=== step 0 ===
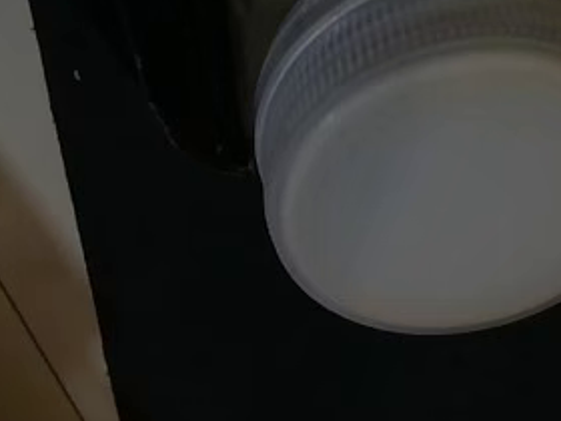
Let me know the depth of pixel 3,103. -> ~78.2 cm
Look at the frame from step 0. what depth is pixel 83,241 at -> ~75.1 cm
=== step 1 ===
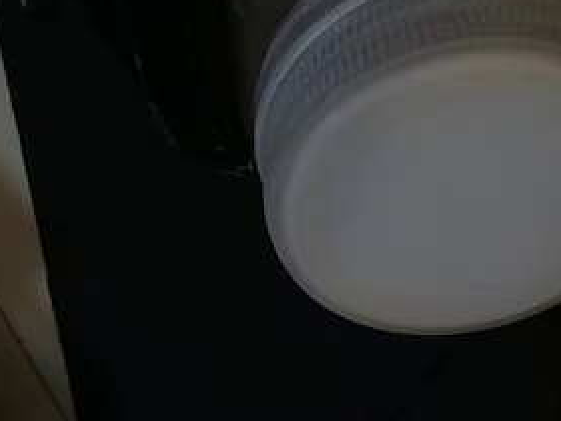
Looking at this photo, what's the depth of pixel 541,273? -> ~7.2 cm
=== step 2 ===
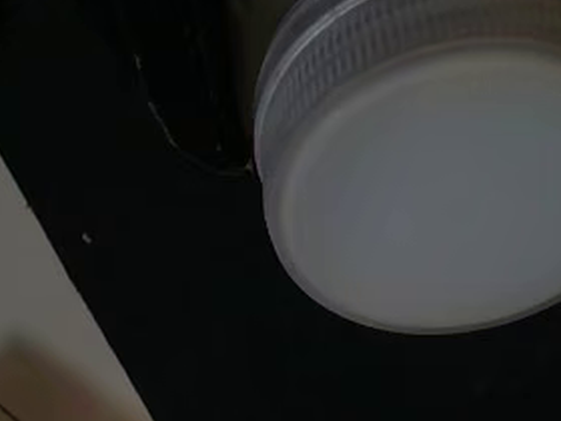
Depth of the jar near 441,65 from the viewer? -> ~5.8 cm
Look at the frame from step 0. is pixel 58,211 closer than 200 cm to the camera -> yes
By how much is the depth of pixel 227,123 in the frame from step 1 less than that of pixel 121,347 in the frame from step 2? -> 62.3 cm
